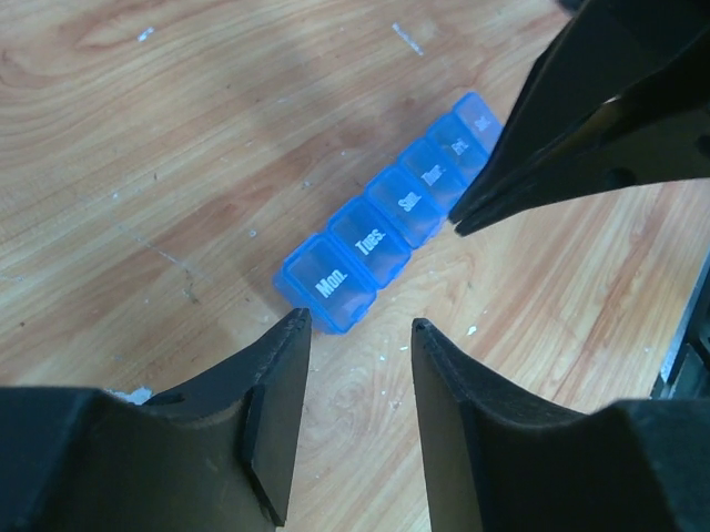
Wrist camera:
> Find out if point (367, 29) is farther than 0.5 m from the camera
no
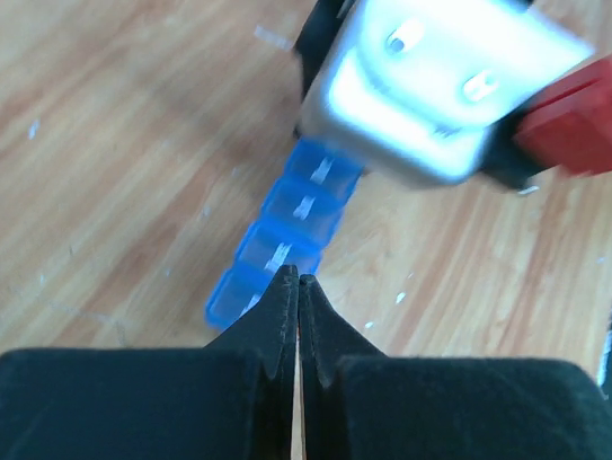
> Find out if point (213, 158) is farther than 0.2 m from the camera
yes
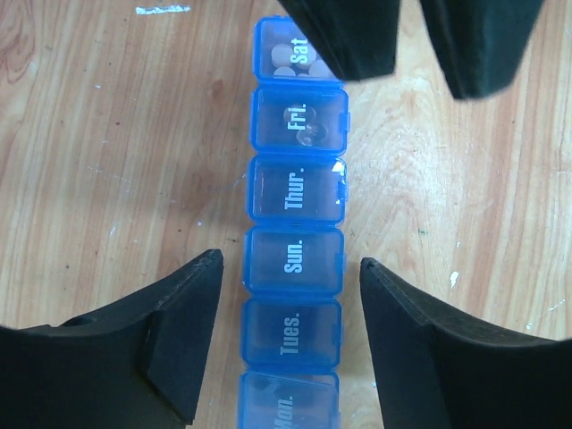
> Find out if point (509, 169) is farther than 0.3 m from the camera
no
